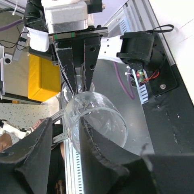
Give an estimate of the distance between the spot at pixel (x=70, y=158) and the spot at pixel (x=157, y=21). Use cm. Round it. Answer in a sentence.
A string stretched from the spot at pixel (x=70, y=158) to the spot at pixel (x=157, y=21) would measure 63 cm.
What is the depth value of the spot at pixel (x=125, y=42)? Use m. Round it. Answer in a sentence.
The spot at pixel (x=125, y=42) has a depth from the camera of 0.45 m.
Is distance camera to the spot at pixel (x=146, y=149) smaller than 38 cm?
no
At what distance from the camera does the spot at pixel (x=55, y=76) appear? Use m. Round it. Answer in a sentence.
Looking through the camera, the spot at pixel (x=55, y=76) is about 2.61 m away.
